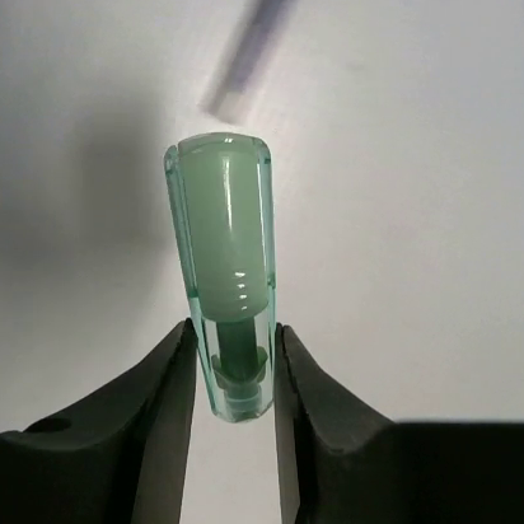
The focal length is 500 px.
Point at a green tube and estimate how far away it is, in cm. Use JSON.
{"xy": [219, 172], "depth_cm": 12.3}
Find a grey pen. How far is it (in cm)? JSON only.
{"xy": [270, 17], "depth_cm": 20.8}
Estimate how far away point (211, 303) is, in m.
0.138
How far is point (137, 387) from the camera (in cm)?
9.4
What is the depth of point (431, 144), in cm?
25.0
